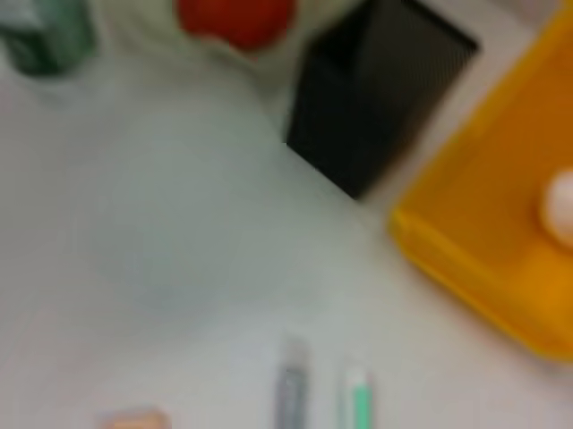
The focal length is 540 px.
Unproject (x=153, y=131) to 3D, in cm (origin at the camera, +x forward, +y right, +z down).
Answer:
(37.7, -9.6, -5.8)

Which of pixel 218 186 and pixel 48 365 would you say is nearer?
pixel 48 365

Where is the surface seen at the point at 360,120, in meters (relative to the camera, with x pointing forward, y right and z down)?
(0.304, 0.038, -0.054)

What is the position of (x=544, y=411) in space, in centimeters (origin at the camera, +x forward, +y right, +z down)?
(33.2, 15.3, 11.9)

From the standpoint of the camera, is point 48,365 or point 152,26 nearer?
point 48,365

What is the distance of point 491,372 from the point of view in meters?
0.337

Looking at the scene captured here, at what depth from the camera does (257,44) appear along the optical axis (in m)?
0.396

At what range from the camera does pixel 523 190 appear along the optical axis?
0.388 meters

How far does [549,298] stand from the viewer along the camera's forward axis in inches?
14.19

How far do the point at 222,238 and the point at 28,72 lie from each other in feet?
0.568

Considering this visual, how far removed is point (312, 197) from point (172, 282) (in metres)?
0.108

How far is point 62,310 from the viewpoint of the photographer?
32.0cm

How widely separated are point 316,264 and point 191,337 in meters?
0.090

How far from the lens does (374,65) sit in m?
0.358

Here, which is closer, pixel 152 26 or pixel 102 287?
pixel 102 287

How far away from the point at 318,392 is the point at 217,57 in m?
0.249

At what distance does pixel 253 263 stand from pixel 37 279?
12.9 centimetres

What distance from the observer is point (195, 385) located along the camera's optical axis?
314 mm

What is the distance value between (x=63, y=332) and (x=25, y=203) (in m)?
0.089

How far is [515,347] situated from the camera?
0.346 metres

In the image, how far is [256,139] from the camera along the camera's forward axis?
383mm
